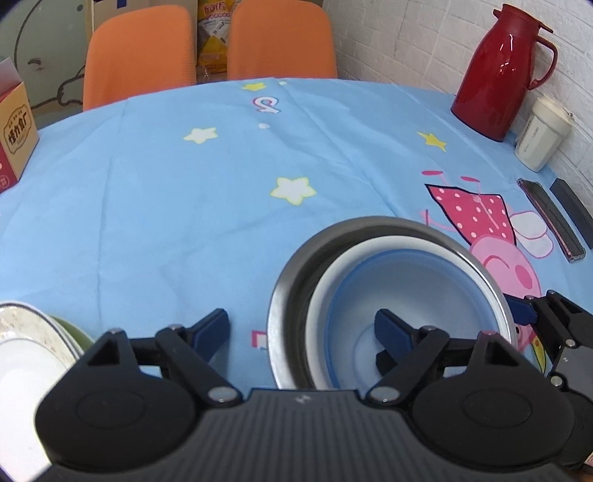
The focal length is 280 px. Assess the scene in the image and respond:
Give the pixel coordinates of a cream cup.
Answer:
[541, 134]

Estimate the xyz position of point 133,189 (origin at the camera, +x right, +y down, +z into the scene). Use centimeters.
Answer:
(-15.3, -5.2, 20.8)

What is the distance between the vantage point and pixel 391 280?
14.8 cm

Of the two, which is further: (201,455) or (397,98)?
(397,98)

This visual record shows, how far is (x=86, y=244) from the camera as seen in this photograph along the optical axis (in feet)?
0.55

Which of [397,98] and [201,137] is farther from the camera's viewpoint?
[397,98]

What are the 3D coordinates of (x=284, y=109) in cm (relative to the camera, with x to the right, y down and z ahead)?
(-2.8, -18.0, 32.9)

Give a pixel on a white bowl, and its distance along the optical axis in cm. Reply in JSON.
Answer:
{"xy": [371, 248], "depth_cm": 13.8}

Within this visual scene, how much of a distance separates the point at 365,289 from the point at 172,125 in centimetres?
28.6

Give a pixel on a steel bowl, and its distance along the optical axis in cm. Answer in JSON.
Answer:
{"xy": [289, 282], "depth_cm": 12.2}

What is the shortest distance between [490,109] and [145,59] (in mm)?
854

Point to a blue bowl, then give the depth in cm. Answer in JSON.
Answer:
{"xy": [400, 286], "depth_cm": 14.9}

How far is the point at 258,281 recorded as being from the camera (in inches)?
6.89

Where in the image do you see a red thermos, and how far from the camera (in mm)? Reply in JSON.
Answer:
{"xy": [500, 71], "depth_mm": 332}

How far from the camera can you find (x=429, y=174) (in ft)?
0.94

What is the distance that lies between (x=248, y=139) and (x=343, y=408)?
0.27 meters

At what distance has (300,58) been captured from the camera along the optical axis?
74.1 cm

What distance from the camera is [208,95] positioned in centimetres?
33.8

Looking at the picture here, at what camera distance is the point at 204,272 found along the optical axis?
17.2 cm

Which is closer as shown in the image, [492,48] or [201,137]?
[201,137]

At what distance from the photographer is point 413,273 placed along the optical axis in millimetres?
146

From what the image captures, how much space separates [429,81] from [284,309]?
0.79 metres
